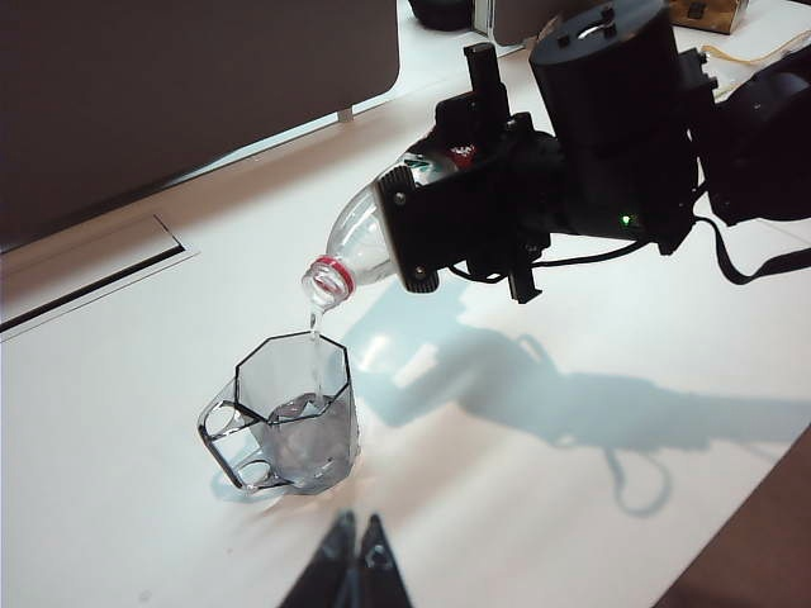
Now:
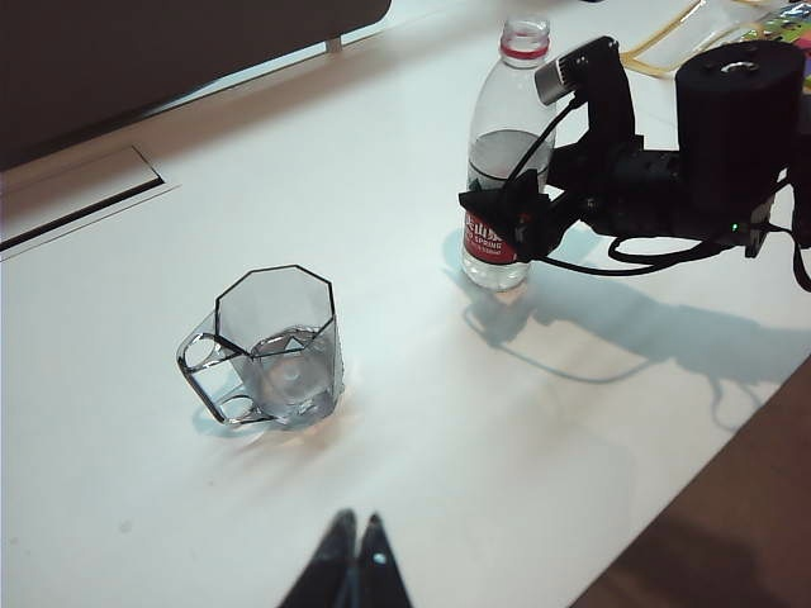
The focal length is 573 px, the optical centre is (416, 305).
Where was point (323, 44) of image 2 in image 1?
[335, 115]
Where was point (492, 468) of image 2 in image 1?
[509, 530]
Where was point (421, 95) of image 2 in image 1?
hidden
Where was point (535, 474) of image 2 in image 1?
[552, 536]
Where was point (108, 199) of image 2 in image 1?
[129, 268]
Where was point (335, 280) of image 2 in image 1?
[350, 347]
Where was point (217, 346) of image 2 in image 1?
[236, 413]
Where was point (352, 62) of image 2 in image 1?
[364, 130]
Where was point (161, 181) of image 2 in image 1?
[182, 249]
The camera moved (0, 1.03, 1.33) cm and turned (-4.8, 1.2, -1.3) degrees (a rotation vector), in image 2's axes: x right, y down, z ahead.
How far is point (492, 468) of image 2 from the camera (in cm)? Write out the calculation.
In image 1: (509, 530)
Lens distortion: small
With the camera's turn undone = (509, 530) rotated by (4.8, -1.2, 1.3) degrees = (490, 477)
Shift in y = 477 - 468 = 9 px, too small to triangulate
Depth ~ 41.3 cm
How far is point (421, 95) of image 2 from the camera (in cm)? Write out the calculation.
In image 1: hidden, so can't triangulate
Depth ~ 75.3 cm
